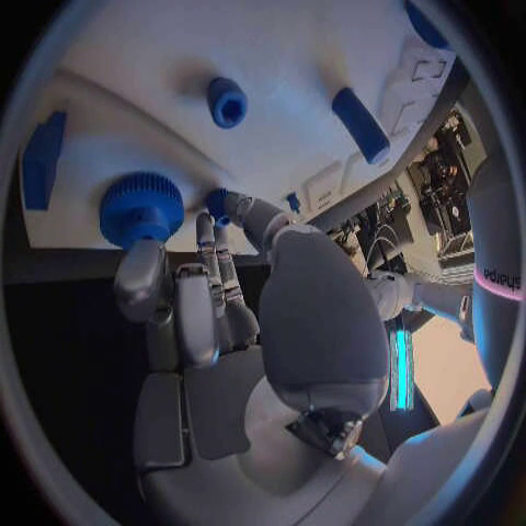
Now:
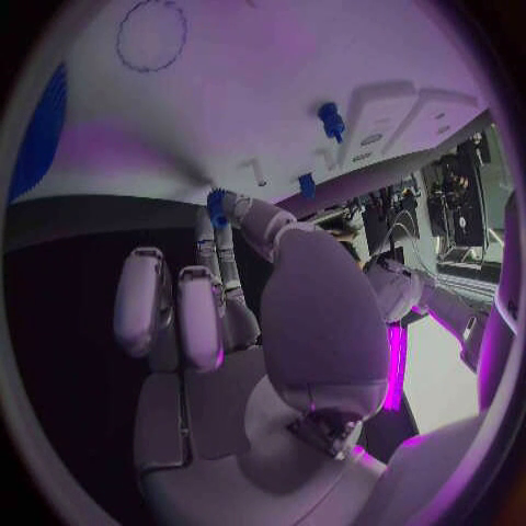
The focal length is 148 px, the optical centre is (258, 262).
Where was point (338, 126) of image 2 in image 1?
[296, 203]
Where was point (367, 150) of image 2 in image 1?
[327, 199]
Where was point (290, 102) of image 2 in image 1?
[269, 200]
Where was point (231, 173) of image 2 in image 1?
[240, 235]
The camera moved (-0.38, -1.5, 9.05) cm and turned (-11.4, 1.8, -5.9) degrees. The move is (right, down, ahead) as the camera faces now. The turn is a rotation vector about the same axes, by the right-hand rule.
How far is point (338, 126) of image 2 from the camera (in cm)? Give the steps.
Match in image 1: (296, 203)
Lens distortion: too large to triangulate
Depth ≈ 7.7 cm
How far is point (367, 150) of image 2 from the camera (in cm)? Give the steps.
Match in image 1: (327, 199)
Lens distortion: too large to triangulate
Depth ≈ 12.9 cm
